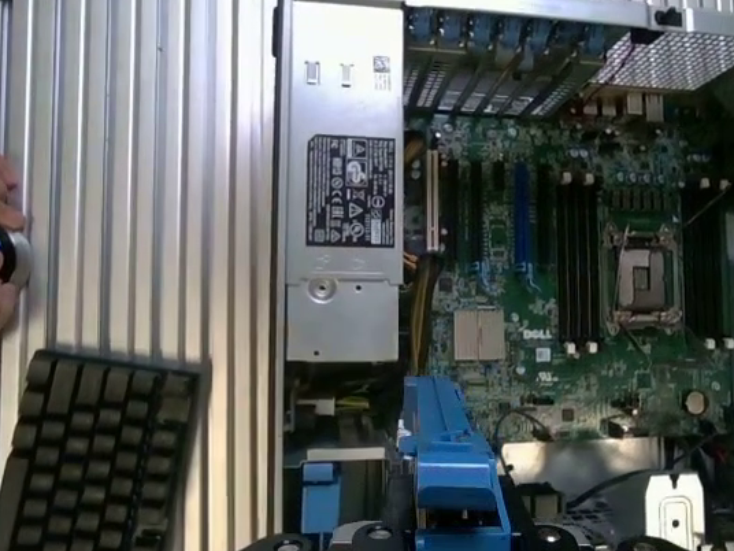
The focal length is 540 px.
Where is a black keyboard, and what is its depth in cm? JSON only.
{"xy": [88, 474], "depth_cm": 39.9}
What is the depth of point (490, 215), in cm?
47.2
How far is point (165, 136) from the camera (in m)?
0.455
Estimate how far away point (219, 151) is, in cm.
46.1
